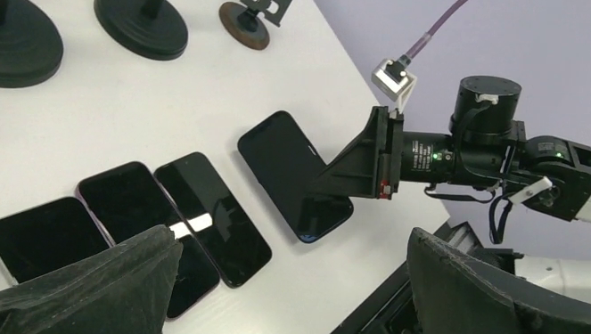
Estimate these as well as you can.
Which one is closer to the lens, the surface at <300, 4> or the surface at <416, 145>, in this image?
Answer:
the surface at <416, 145>
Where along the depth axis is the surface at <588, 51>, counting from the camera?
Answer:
64 centimeters
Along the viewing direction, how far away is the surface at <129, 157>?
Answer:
39 centimeters
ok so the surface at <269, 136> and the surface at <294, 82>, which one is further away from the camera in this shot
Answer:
the surface at <294, 82>
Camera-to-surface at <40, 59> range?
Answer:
37 centimeters
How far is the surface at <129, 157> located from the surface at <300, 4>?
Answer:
58 centimeters
